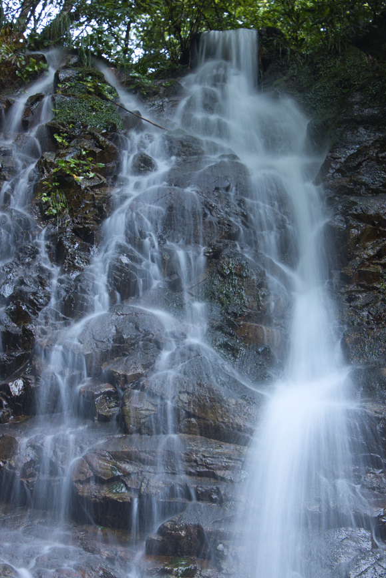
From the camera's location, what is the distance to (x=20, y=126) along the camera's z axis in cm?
979

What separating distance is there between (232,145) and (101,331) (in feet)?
18.8

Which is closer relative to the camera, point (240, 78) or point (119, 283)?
point (119, 283)

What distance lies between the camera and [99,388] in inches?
205

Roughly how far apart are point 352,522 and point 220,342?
2.64 meters

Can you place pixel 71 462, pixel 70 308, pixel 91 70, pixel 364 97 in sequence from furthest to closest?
pixel 91 70 → pixel 364 97 → pixel 70 308 → pixel 71 462

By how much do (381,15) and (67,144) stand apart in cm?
782

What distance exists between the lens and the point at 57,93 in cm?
975

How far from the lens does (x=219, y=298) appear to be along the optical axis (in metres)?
6.43

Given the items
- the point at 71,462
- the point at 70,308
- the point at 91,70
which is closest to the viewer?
the point at 71,462

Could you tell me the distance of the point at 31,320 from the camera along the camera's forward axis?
244 inches

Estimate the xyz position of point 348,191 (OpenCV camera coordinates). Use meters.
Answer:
(2.64, -1.66, 7.56)

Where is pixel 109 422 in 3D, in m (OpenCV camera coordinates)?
(-0.94, 1.50, 4.97)

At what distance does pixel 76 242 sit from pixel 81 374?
8.61 ft

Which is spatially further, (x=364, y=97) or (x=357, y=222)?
(x=364, y=97)

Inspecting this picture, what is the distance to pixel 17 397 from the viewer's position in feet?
17.5

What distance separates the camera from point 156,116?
10.6 m

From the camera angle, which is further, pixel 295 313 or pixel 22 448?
pixel 295 313

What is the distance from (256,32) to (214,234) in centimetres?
735

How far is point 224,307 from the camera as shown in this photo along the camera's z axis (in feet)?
20.8

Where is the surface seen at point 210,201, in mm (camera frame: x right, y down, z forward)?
(305, -1498, 7676)

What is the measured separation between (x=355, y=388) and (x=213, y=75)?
945cm

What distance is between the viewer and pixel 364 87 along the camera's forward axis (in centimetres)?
872
